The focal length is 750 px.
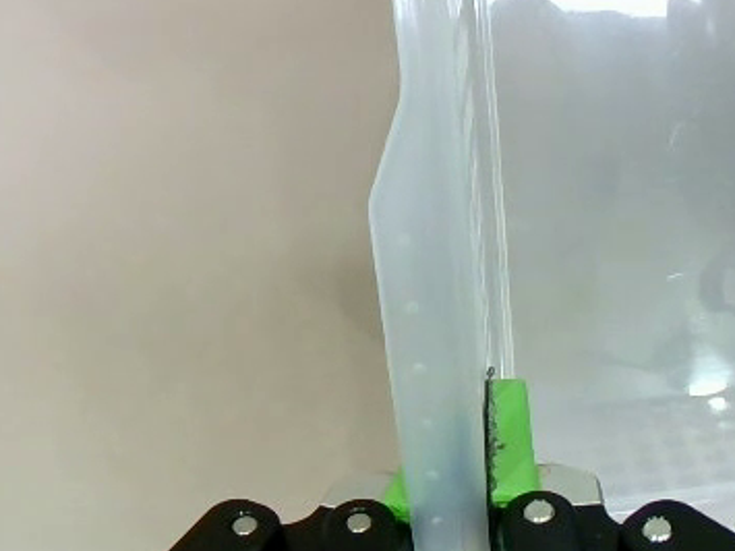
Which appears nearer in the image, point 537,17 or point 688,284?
point 537,17

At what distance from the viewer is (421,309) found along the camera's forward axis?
109mm

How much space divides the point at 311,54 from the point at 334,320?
0.260 feet

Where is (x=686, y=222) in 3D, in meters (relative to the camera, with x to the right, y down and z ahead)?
(0.090, -0.014, 0.198)

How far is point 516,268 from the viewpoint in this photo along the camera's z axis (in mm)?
216

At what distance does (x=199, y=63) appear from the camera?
0.670ft

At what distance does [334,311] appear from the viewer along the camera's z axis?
0.744 feet

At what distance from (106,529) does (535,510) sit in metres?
0.239

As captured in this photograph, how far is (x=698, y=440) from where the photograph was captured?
22.5 cm

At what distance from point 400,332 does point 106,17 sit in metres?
0.151

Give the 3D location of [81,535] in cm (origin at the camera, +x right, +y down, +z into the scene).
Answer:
(-12.5, 11.2, 29.6)

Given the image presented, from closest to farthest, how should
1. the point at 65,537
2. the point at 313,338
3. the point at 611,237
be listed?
the point at 611,237, the point at 313,338, the point at 65,537

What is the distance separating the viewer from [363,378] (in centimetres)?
23.4

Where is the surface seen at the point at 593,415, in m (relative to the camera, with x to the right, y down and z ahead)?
(0.070, 0.045, 0.226)

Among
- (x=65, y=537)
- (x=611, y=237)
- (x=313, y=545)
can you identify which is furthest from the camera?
(x=65, y=537)

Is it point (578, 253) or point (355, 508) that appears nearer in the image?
point (355, 508)

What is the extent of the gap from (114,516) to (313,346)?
127 millimetres

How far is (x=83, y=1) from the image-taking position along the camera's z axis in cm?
20.4

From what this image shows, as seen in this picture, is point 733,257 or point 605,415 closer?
point 733,257

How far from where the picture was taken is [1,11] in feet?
0.690

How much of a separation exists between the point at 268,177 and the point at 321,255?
0.091 feet

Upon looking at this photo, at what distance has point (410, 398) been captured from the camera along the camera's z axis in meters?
0.112

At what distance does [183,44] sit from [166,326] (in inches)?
3.59
